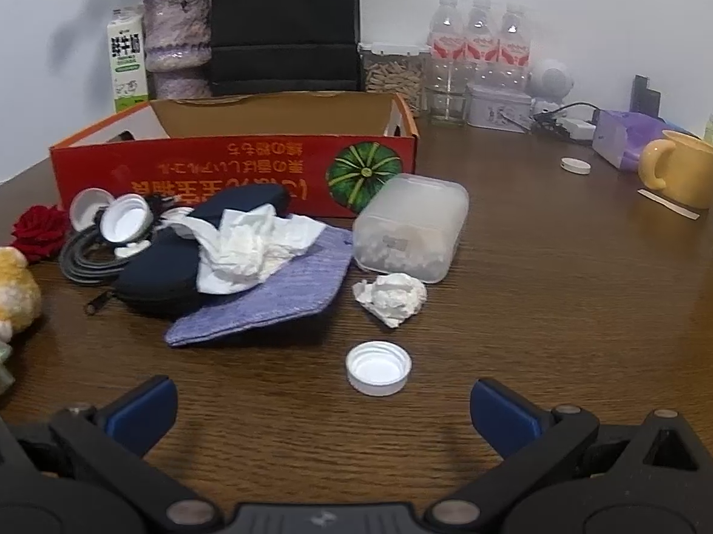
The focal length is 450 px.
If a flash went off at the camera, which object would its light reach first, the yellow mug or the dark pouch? The dark pouch.
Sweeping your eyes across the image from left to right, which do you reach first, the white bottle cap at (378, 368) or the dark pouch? The dark pouch.
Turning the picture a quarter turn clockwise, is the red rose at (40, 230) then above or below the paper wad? Above.
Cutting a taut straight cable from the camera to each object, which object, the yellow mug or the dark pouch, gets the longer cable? The yellow mug.
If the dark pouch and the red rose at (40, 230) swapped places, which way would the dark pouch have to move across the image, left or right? Left.
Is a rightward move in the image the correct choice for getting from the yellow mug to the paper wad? No.
